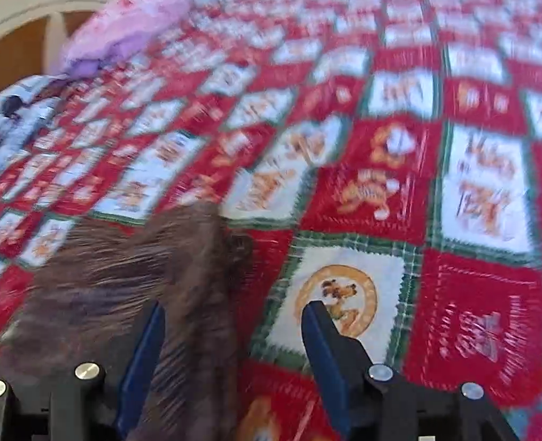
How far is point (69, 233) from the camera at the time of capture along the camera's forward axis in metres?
0.330

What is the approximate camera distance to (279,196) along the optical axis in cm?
27.5

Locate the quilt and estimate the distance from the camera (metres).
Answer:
(469, 228), 0.197 metres

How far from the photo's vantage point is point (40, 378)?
154 millimetres

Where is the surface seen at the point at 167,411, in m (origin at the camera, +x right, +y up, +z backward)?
(-0.048, -0.094, -0.136)

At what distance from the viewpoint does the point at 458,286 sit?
0.174m

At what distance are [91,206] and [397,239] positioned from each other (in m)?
0.337

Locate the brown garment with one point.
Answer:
[142,297]

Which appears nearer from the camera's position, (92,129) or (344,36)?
(344,36)

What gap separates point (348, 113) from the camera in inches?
12.71

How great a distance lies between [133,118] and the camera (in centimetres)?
51.3

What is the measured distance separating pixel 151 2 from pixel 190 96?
0.931 metres

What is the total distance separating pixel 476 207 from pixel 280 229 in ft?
0.493

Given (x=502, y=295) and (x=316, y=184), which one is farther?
(x=316, y=184)

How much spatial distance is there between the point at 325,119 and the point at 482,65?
0.227 metres

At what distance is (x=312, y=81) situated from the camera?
0.405 metres

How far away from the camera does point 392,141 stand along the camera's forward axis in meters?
0.274

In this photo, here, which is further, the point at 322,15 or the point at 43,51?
the point at 43,51

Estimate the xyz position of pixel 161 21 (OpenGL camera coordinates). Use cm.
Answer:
(-38.2, 74.0, -100.1)
